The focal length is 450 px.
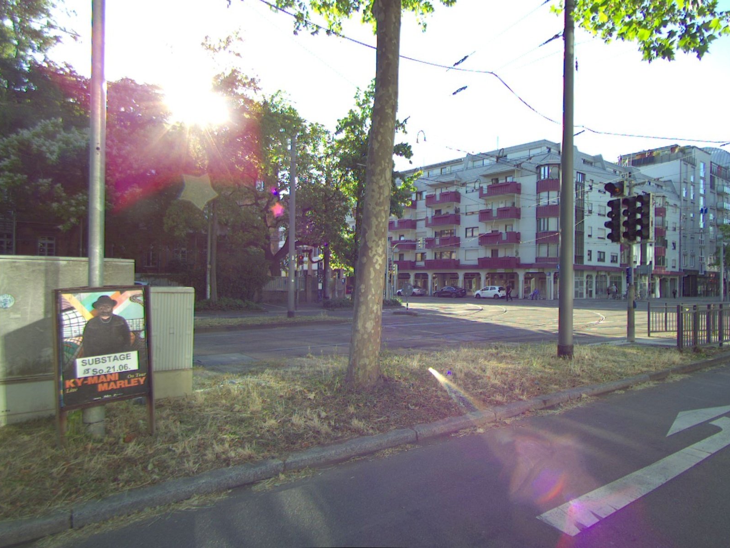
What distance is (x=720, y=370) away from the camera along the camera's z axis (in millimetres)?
7662

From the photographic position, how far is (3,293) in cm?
400

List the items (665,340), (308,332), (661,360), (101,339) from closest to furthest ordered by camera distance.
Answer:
(101,339)
(661,360)
(665,340)
(308,332)

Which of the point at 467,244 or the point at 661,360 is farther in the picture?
the point at 467,244

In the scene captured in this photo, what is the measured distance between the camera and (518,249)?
52564 millimetres

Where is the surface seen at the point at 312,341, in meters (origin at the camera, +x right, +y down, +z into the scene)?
(-1.31, 1.60, 11.08)

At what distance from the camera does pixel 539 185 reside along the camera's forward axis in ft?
165

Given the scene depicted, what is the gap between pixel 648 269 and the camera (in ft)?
217

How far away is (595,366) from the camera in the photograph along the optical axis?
22.7ft

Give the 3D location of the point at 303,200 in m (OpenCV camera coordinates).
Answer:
(-4.09, -4.67, 29.89)

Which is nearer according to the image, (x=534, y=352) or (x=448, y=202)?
(x=534, y=352)

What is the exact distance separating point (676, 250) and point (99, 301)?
284 ft

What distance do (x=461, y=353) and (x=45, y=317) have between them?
6.31 metres

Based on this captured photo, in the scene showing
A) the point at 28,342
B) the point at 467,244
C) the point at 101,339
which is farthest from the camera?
the point at 467,244

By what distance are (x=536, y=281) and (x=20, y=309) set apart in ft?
185

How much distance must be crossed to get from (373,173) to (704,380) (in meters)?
5.96

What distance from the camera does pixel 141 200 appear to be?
3012cm

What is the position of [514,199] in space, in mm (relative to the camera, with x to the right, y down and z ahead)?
(17268, -8271, 52306)

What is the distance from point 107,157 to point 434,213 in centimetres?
4304

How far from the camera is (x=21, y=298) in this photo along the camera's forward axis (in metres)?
4.06

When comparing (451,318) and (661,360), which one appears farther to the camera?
(451,318)

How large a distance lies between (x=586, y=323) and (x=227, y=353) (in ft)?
44.6

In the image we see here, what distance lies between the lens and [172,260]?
3957 cm
